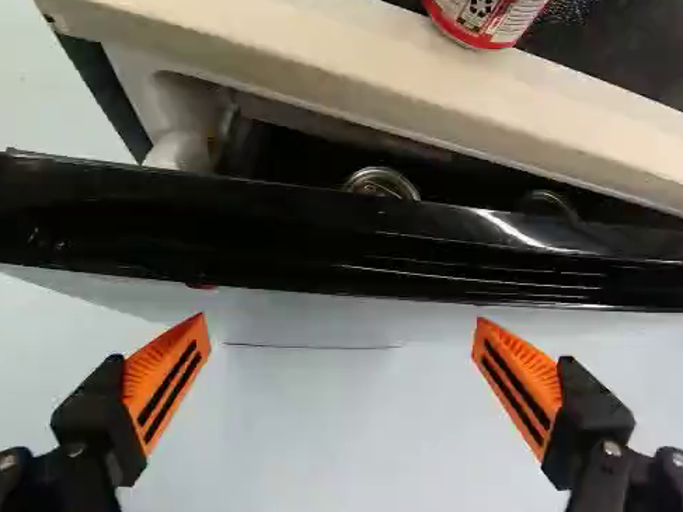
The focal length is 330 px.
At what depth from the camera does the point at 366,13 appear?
0.16 metres

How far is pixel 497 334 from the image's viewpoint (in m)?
0.16

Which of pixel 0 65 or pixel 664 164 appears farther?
pixel 0 65

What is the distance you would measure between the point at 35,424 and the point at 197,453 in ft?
1.06

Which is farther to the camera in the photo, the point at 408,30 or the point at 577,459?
the point at 408,30

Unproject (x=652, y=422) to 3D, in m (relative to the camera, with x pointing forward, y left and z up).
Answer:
(1.031, -0.980, -0.526)

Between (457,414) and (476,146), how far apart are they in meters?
0.92

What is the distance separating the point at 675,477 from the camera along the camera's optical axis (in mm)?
93

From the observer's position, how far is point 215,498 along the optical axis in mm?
720

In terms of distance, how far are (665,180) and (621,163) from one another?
29mm

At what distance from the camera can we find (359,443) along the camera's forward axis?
0.83 m

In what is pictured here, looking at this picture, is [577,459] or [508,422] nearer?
[577,459]

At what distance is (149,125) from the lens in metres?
0.20

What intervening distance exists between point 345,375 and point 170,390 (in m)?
0.78

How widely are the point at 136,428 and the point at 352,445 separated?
81.5cm

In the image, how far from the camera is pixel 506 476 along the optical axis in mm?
889

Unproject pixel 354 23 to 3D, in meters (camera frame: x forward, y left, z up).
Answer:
(0.159, -0.006, 0.112)

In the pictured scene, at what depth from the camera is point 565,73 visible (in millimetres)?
177

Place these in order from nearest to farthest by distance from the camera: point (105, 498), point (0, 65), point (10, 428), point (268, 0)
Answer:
1. point (105, 498)
2. point (268, 0)
3. point (10, 428)
4. point (0, 65)

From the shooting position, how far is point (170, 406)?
0.14 meters

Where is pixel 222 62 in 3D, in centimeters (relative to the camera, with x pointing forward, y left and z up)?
(15.1, 5.4, 8.8)

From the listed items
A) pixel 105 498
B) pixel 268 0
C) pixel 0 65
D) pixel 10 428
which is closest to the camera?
pixel 105 498

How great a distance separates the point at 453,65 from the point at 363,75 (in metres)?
0.05
